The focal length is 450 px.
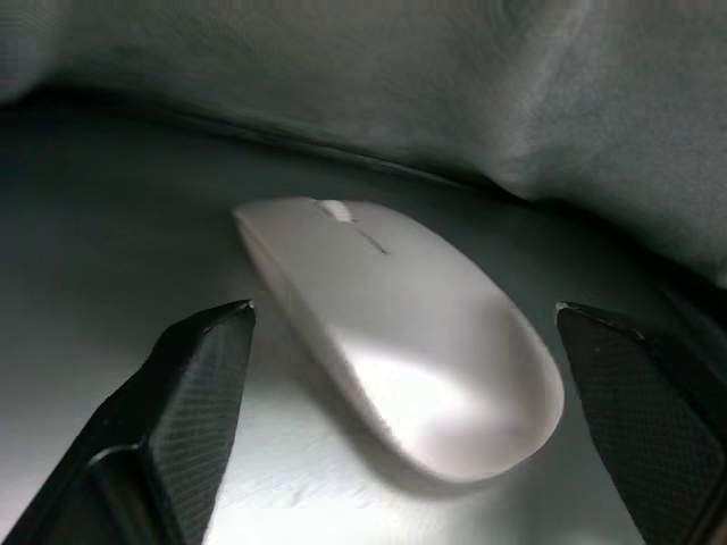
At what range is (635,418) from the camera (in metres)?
0.072

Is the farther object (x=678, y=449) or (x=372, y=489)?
(x=372, y=489)

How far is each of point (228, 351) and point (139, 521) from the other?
0.031m

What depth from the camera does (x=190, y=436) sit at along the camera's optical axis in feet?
0.216

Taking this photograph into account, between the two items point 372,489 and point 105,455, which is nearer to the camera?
point 105,455

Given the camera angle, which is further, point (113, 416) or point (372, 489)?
point (372, 489)

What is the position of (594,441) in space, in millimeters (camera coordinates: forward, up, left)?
(85, -33, -44)

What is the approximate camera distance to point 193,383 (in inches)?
2.66

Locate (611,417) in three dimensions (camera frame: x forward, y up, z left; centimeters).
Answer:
(8.0, -2.6, -4.5)

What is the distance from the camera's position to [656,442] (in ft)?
0.221

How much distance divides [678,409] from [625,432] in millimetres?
15

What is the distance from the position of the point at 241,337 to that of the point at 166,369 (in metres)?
0.024

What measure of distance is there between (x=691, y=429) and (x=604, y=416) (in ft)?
0.071

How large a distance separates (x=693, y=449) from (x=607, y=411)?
0.067 feet

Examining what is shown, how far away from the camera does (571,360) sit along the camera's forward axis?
0.095 meters

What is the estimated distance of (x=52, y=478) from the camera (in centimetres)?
5.4

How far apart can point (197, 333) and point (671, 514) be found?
78 mm

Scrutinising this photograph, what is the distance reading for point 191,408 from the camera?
0.066 m

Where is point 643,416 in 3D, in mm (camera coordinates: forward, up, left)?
(70, -23, -45)

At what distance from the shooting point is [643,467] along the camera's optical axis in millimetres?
70

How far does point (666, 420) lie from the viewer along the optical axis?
6.5cm
